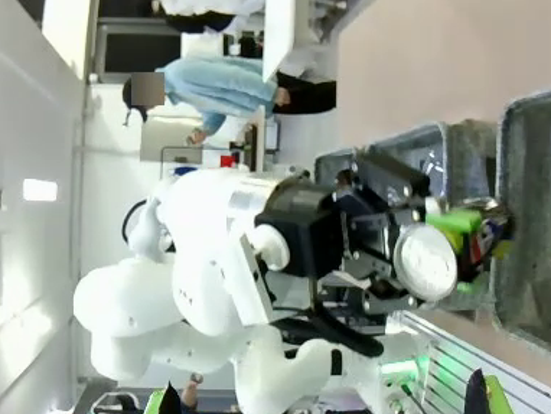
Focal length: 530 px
(1) What is the Euclidean distance between the point at x=499, y=15 and the basket seen at x=531, y=225?
a) 57.8 cm
b) 13.3 cm
c) 120.5 cm
d) 27.7 cm
Solution: d)
(2) What's the distance to the point at x=499, y=15 from the camera position?
a) 108.7 cm
b) 59.1 cm
c) 199.9 cm
Solution: b)
(3) Check if the point at x=52, y=67 is closer to camera than the point at x=519, y=328.
a) No
b) Yes
Solution: a)
(4) From the camera, how far is the basket seen at x=531, y=225?
a) 48.7 cm
b) 138.5 cm
c) 233.4 cm
d) 82.2 cm
Solution: a)
(5) Is the point at x=263, y=209 out past 23 cm from the camera?
a) Yes
b) No
Solution: a)
(6) Tell me how far into the scene the point at x=345, y=110 sits, measured from the camera.
a) 26.2 cm
b) 265.1 cm
c) 56.6 cm
d) 122.5 cm
Solution: d)
